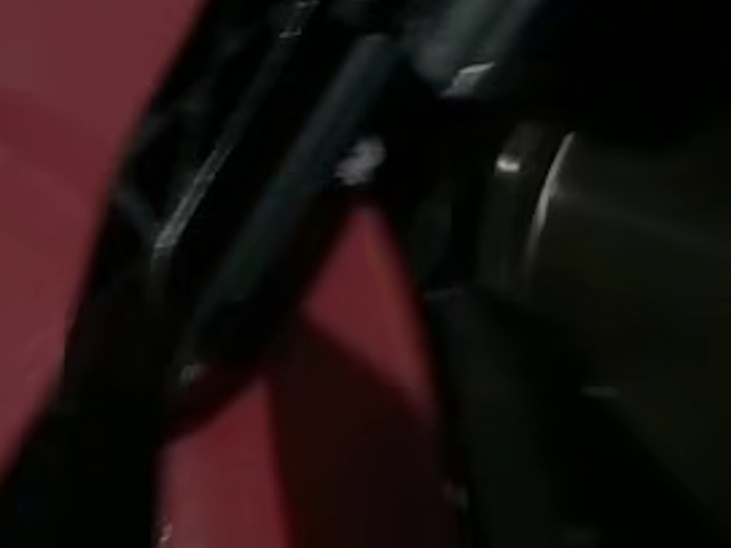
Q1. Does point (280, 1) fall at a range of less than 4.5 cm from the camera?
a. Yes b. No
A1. b

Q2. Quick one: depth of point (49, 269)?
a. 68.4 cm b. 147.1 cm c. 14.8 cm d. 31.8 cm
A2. c

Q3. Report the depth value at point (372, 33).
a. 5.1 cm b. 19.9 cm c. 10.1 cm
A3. c

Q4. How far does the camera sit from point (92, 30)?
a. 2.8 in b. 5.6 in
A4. b

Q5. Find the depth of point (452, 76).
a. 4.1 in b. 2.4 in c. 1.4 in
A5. a

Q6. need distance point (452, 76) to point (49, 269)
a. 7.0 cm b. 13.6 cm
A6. a

